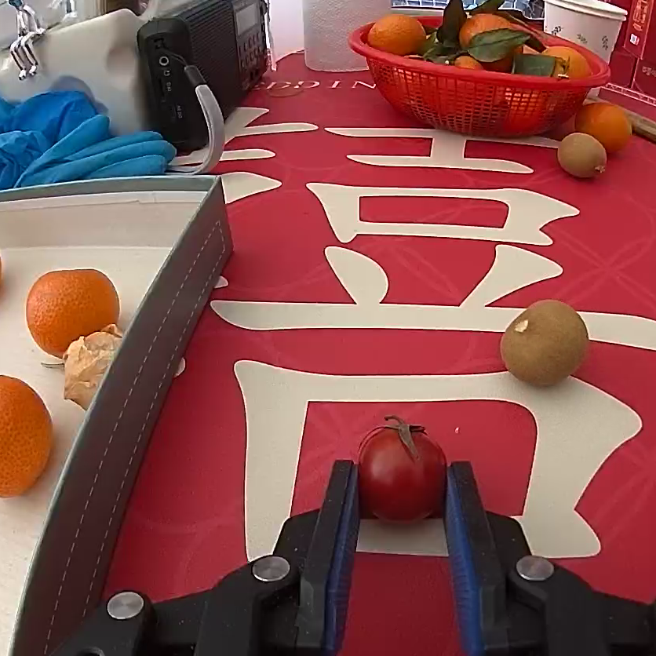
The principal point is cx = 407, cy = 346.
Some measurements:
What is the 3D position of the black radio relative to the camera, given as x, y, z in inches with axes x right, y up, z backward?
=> [-4.4, 7.9, -9.2]
